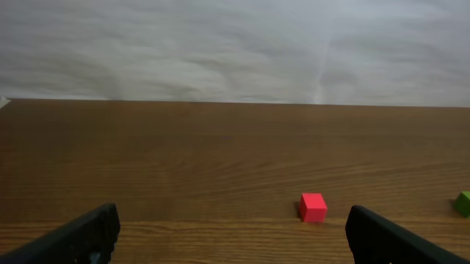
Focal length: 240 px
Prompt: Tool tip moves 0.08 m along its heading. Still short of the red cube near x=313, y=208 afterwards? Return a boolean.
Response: True

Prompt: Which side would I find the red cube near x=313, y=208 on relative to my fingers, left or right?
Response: Right.

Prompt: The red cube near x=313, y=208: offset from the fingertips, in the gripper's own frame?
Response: Right by 0.095 m; down by 0.144 m; forward by 0.159 m.

